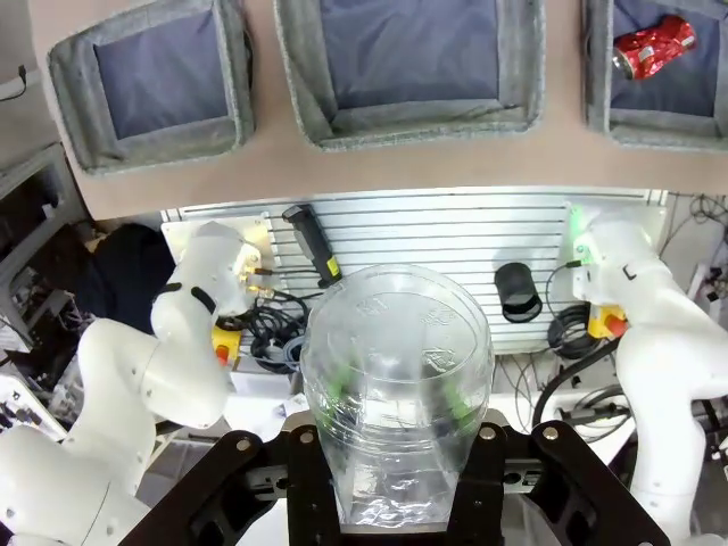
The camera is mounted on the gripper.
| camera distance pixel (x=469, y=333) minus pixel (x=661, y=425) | -327 millimeters |
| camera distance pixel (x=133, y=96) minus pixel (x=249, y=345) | -523 millimeters |
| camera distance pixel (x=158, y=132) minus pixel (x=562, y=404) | -402 millimeters |
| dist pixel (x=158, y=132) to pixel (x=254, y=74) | 178 millimeters |
